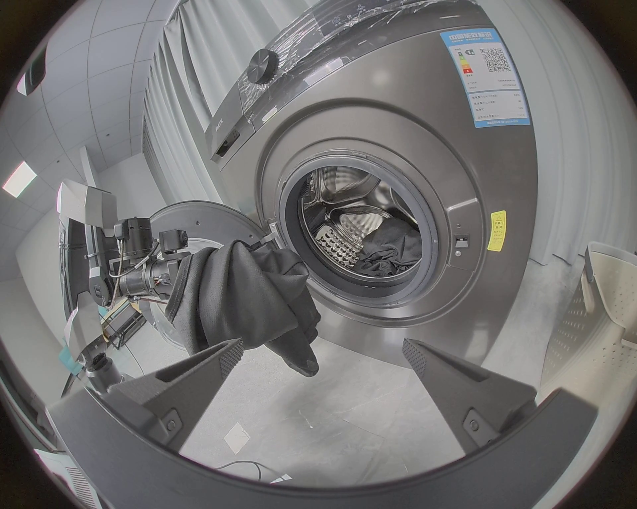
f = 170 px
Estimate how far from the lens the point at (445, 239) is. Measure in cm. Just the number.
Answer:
20.5
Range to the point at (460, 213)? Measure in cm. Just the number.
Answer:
17.7
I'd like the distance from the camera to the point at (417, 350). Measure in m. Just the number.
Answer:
0.078
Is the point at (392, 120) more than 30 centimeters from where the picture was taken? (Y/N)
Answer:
N
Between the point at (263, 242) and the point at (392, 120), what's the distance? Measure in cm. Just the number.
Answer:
35.5
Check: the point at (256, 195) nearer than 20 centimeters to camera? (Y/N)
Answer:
N
